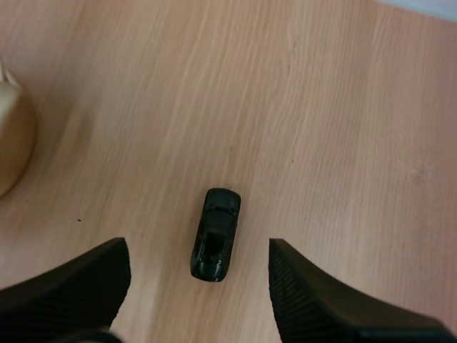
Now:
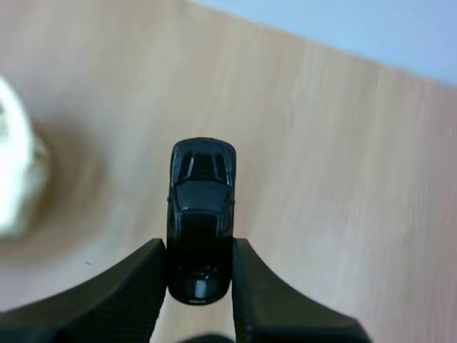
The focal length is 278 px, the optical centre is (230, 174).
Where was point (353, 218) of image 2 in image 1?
[360, 158]
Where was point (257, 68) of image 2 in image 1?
[247, 10]
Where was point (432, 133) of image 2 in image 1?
[436, 68]
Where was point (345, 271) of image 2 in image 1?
[356, 214]
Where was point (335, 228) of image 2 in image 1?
[341, 170]
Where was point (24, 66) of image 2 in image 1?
out of view
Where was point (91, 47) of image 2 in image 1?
out of view
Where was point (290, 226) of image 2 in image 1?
[293, 171]
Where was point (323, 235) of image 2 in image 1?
[329, 178]
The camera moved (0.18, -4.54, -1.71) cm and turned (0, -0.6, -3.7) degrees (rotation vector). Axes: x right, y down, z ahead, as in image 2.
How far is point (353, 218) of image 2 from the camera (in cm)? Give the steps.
Match in image 1: (360, 158)
Lens distortion: small
With the camera's turn undone = (360, 158) rotated by (0, 0.6, 3.7) degrees = (364, 166)
Disparity in y = 166 - 218 = -52 px
Pixels from centre = 166 - 174 = -8 px
Depth = (focal length * move down - pixels from centre * move ahead) / disparity = (278 * (-4.54) - (-8) * (-1.71)) / (-52) = (-1262.12 - 13.68) / (-52) = -1275.8 / (-52) = 24.5 cm
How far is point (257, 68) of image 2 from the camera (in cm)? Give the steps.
Match in image 1: (247, 10)
Lens distortion: small
With the camera's turn undone = (247, 10) rotated by (0, 0.6, 3.7) degrees = (260, 11)
Disparity in y = 11 - 68 = -57 px
Pixels from centre = 11 - 174 = -163 px
Depth = (focal length * move down - pixels from centre * move ahead) / disparity = (278 * (-4.54) - (-163) * (-1.71)) / (-57) = (-1262.12 - 278.73) / (-57) = -1540.85 / (-57) = 27.0 cm
